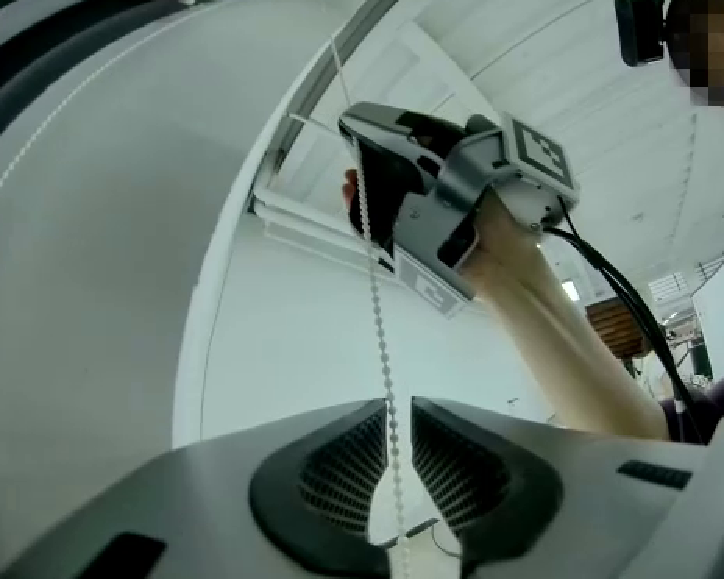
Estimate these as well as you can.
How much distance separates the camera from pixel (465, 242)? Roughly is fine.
Roughly 14 cm from the viewpoint.
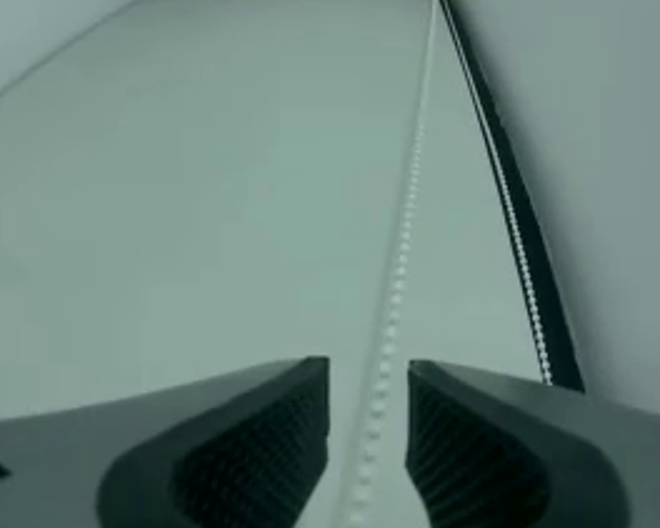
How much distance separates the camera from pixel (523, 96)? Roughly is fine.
Roughly 30 cm from the viewpoint.
